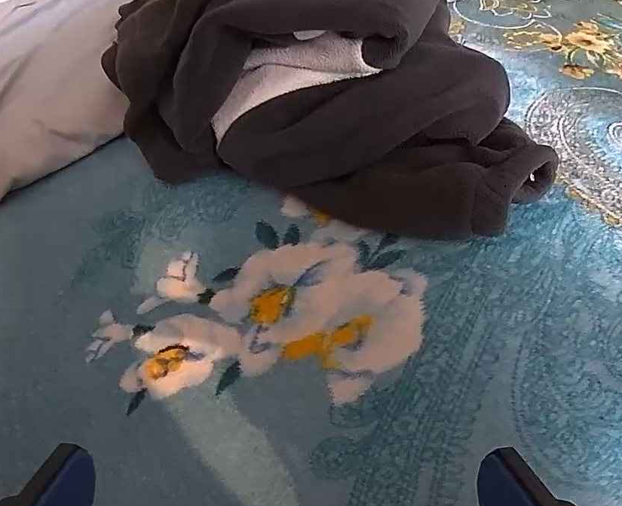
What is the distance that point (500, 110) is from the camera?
0.795 feet

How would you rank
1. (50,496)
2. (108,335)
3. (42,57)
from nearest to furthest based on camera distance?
(50,496) → (108,335) → (42,57)

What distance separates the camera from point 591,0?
1.308 ft

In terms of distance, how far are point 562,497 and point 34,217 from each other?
0.413 m

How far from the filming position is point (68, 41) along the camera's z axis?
445 millimetres

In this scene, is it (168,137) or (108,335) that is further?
(168,137)

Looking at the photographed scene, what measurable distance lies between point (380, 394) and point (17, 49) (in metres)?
0.580

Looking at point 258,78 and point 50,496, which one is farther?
point 258,78

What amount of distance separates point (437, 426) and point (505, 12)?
1.351 feet

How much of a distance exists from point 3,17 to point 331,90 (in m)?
0.579

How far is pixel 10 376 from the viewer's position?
9.67 inches

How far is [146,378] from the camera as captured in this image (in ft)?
0.749

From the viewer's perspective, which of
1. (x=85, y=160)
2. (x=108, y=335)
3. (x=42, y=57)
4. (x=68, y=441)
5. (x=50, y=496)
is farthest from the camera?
(x=42, y=57)

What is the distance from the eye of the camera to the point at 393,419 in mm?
188

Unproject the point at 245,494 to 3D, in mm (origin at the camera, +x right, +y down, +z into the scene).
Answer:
(-28, 104, 180)

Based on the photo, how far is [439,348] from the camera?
20.5 centimetres

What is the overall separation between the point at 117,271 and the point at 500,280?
0.229 m

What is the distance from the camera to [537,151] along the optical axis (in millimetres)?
221

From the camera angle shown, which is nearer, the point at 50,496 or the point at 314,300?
the point at 50,496

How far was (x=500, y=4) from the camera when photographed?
40.7 cm

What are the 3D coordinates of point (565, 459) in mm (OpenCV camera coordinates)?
(107, 81, 157)

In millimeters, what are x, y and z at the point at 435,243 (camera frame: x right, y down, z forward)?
(66, -6, 241)

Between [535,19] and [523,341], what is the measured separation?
14.08 inches
